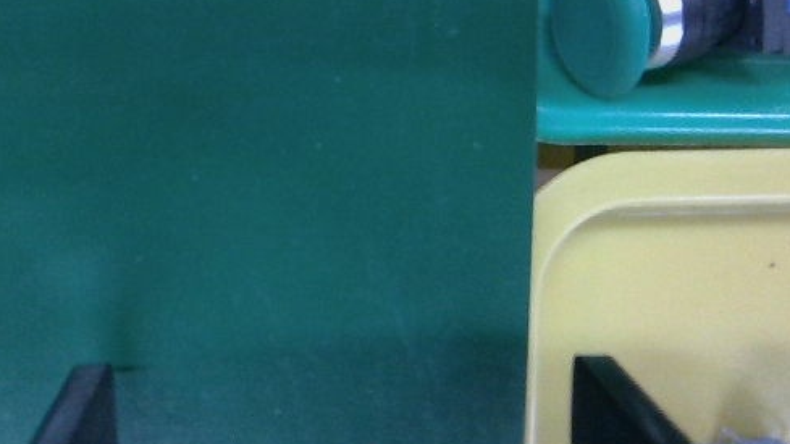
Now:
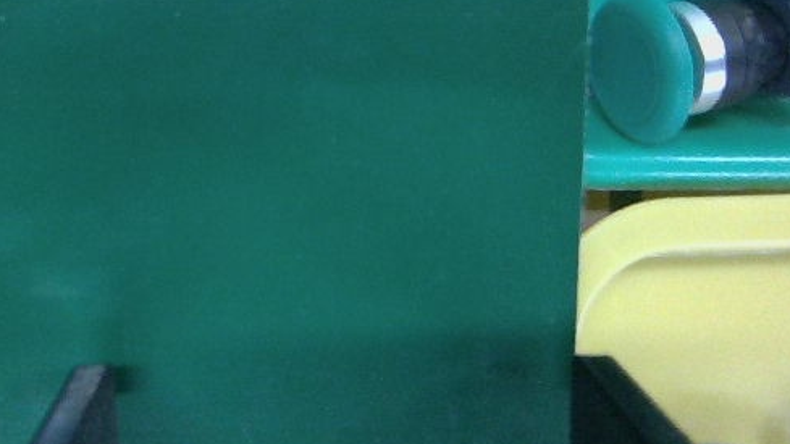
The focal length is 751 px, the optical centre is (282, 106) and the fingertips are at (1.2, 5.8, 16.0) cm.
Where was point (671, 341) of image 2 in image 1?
[633, 300]
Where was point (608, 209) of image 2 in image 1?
[568, 164]
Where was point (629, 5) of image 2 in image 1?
out of view
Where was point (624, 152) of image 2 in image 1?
[583, 107]
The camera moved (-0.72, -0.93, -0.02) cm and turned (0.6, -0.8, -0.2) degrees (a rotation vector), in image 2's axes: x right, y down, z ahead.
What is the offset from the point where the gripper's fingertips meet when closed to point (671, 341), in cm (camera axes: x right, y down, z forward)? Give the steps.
Match in image 1: (633, 300)
Lens distortion: small
With the camera's turn undone = (633, 300) rotated by (-0.6, 0.8, 0.2) degrees = (646, 311)
Disparity in y = 311 - 341 = -30 px
Pixels from centre = 311 - 106 = 205 px
Depth = (focal length · move down - pixels from centre · move ahead) / disparity = (751 · (-0.93) - 205 · (-0.02)) / (-30) = (-698.43 - (-4.1)) / (-30) = -694.33 / (-30) = 23.1 cm
Right of the camera = (x - centre x) · depth / focal length = (671 - 282) · 23.1 / 751 = 12.0 cm
Down from the camera = (y - centre y) · depth / focal length = (341 - 106) · 23.1 / 751 = 7.2 cm
From the fingertips = (right, down, depth) - fingertips = (12.0, 7.2, 23.1) - (1.2, 5.8, 16.0) = (10.8, 1.4, 7.1) cm
Between the fingers? no
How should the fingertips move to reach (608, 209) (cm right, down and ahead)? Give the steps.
Match in image 1: (568, 164)
Lens distortion: small
With the camera's turn undone = (568, 164) rotated by (-0.6, 0.8, 0.2) degrees = (580, 173)
Disparity in y = 173 - 209 = -36 px
Pixels from centre = 173 - 106 = 67 px
Depth = (focal length · move down - pixels from centre · move ahead) / disparity = (751 · (-0.93) - 67 · (-0.02)) / (-36) = (-698.43 - (-1.34)) / (-36) = -697.09 / (-36) = 19.4 cm
Right of the camera = (x - centre x) · depth / focal length = (608 - 282) · 19.4 / 751 = 8.4 cm
Down from the camera = (y - centre y) · depth / focal length = (209 - 106) · 19.4 / 751 = 2.7 cm
From the fingertips = (right, down, depth) - fingertips = (8.4, 2.7, 19.4) - (1.2, 5.8, 16.0) = (7.2, -3.1, 3.4) cm
Between the fingers? no
